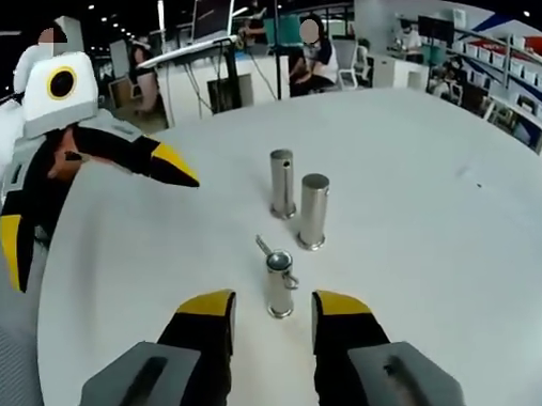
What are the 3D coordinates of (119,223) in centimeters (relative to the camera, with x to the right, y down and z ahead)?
(-18.1, 2.7, 22.7)

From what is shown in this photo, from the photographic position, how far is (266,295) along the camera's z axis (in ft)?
0.53

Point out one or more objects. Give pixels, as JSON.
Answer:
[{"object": "cotter pin", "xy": [265, 246]}]

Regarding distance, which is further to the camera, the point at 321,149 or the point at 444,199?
the point at 321,149

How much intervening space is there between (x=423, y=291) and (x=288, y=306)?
115 millimetres

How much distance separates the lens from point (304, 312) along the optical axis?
14.9 centimetres

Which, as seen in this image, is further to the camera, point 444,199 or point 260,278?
point 444,199

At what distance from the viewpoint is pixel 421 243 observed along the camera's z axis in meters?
0.18

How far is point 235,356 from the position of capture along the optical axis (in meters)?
0.13

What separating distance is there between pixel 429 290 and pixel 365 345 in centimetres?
13.1

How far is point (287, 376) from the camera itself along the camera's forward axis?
0.11 meters

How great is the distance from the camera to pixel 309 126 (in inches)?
15.66

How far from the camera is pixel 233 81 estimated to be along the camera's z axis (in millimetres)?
733

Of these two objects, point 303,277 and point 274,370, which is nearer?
point 274,370

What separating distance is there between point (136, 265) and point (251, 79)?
6.485ft

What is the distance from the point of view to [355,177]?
269 mm

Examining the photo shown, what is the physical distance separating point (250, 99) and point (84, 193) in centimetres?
191.3

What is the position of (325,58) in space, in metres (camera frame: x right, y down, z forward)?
(0.553, -1.414, 1.856)
